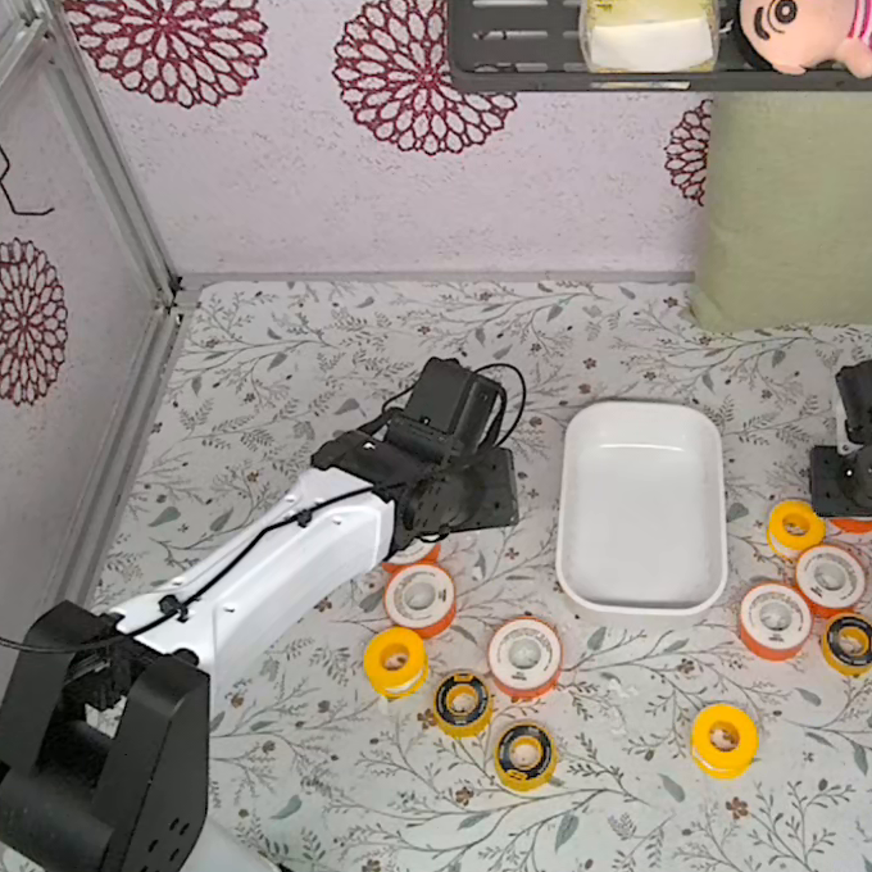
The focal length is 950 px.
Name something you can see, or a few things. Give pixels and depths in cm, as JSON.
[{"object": "green white tissue pack", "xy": [635, 23], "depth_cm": 92.2}, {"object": "cartoon boy plush doll", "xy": [803, 12], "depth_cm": 85.8}, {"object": "green linen pillow", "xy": [820, 204], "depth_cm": 103.2}]
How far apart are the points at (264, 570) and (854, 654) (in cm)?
60.2
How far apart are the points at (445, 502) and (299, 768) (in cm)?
35.0
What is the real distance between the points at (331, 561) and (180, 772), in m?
0.15
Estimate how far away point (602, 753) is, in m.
0.86
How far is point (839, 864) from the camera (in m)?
0.80
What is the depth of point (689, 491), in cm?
101.6
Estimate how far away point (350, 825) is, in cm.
82.2
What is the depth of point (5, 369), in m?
0.95
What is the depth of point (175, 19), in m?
1.01
